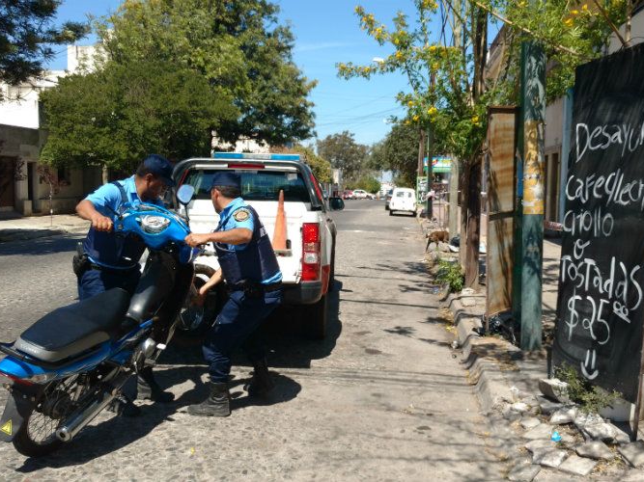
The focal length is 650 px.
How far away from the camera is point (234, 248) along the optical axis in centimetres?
463

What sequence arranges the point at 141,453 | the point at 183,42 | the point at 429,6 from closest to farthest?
the point at 141,453
the point at 429,6
the point at 183,42

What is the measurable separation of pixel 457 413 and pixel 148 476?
2.39 m

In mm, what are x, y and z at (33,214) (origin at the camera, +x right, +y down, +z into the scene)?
(-12763, -1174, 29023)

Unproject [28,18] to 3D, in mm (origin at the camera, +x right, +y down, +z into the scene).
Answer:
(-6874, -5212, 15374)

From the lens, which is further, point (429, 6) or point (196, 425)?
point (429, 6)

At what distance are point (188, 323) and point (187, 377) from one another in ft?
1.62

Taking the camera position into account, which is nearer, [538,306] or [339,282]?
[538,306]

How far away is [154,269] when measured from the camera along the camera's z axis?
4457mm

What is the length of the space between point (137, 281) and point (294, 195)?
281 centimetres

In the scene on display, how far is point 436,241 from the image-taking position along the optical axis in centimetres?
1529

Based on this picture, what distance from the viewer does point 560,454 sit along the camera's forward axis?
3942 millimetres

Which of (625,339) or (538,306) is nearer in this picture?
(625,339)

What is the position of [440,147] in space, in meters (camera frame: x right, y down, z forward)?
(1.82, -1.45, 10.04)

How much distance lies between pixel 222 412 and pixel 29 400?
1.46 metres

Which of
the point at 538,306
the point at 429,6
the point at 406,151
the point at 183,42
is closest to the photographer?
the point at 538,306

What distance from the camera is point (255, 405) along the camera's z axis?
5.02 meters

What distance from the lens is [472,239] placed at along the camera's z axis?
31.5 feet

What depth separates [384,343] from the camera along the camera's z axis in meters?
7.14

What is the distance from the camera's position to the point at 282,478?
3.76 m

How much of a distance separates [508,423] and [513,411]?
13 cm

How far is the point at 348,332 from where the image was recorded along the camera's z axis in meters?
7.62

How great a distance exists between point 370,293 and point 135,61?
21.0m
